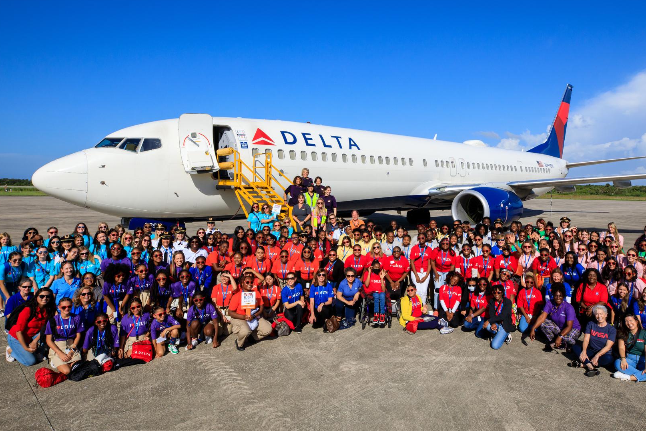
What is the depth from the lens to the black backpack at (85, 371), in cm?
485.5
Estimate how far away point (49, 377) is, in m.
4.586
